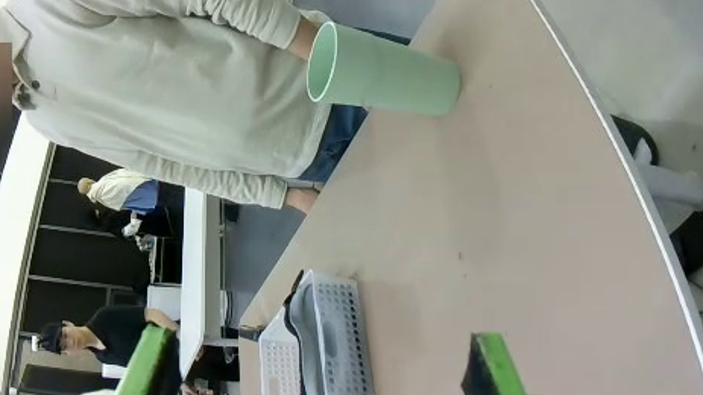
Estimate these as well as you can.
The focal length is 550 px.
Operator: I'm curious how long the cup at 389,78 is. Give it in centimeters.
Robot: 17.2 cm
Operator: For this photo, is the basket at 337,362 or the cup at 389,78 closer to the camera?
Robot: The cup
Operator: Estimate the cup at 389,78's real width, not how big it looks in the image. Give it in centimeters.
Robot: 7.4 cm
